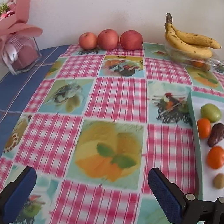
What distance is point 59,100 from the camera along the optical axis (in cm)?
29.4

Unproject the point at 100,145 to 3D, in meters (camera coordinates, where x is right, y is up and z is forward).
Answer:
(-0.018, -0.056, 0.217)

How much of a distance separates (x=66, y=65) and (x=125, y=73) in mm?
184

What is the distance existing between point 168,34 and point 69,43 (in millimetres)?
399

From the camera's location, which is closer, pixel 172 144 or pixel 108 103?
pixel 172 144

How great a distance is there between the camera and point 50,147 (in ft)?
0.71

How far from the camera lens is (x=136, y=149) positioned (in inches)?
8.23

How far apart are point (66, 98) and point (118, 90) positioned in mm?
120

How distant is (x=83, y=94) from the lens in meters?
0.30

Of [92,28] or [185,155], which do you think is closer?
[185,155]

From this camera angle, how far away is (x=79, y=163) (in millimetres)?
198

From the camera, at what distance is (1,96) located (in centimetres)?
34.6

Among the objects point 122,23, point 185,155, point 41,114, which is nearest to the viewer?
point 185,155

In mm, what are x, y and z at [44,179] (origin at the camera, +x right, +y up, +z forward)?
(-109, -110, 180)

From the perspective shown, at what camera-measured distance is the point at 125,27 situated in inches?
17.08

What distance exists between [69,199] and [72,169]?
49mm

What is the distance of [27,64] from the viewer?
1.353ft

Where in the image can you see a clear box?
(27,55)
